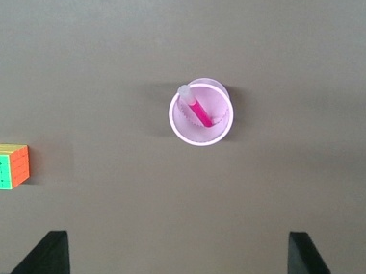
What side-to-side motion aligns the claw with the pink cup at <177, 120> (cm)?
left: 2.7 centimetres
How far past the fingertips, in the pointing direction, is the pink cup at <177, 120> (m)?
about 0.396 metres
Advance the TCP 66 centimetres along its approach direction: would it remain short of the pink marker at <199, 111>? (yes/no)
no
